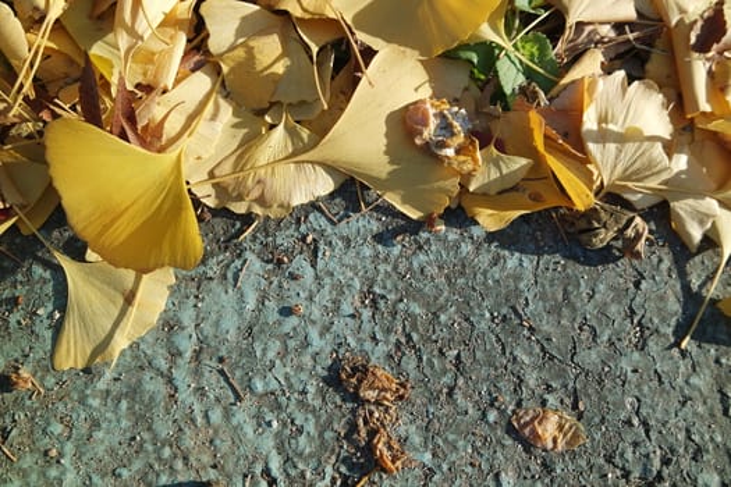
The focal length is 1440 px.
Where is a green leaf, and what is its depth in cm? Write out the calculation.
Pixel: (538, 57)
Edges: (529, 32), (550, 89)
Size in the image = sqrt((550 - 529)**2 + (89 - 32)**2) = 61 px
Real size ~ 2.4 cm
Depth = focal length * real size / size in the image = 1440 * 2.4 / 61 = 56.7 cm
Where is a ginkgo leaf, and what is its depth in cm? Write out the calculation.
Pixel: (387, 135)
Edges: (383, 195), (405, 50)
Size in the image = sqrt((405 - 383)**2 + (195 - 50)**2) = 147 px
Real size ~ 5.6 cm
Depth = focal length * real size / size in the image = 1440 * 5.6 / 147 = 54.9 cm
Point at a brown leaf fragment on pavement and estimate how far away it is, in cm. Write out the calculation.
Pixel: (376, 412)
Edges: (361, 356), (391, 472)
Size in the image = sqrt((391 - 361)**2 + (472 - 356)**2) = 120 px
Real size ~ 4.5 cm
Depth = focal length * real size / size in the image = 1440 * 4.5 / 120 = 54.0 cm
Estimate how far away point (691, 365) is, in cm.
56.7
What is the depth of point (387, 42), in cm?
54.4
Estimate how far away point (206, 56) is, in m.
0.56
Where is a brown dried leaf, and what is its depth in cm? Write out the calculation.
Pixel: (89, 95)
Edges: (85, 54), (93, 124)
Size in the image = sqrt((93 - 85)**2 + (124 - 54)**2) = 70 px
Real size ~ 2.6 cm
Depth = focal length * real size / size in the image = 1440 * 2.6 / 70 = 53.5 cm
